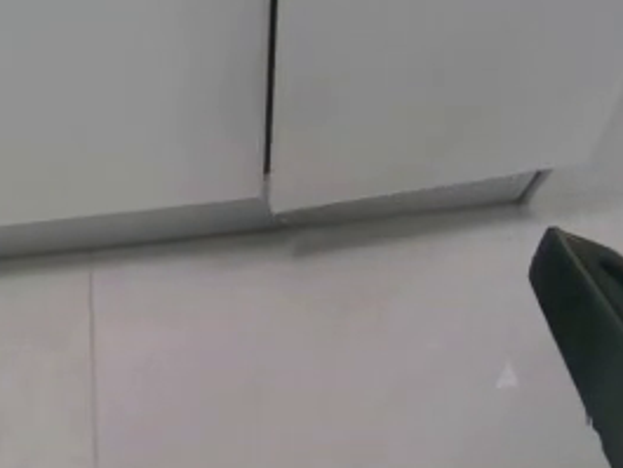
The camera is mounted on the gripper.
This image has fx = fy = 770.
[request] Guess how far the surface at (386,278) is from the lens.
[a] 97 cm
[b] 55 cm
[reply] [a]
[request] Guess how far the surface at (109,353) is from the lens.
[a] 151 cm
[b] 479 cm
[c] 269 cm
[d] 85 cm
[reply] [d]
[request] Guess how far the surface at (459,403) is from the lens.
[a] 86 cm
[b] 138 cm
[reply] [a]
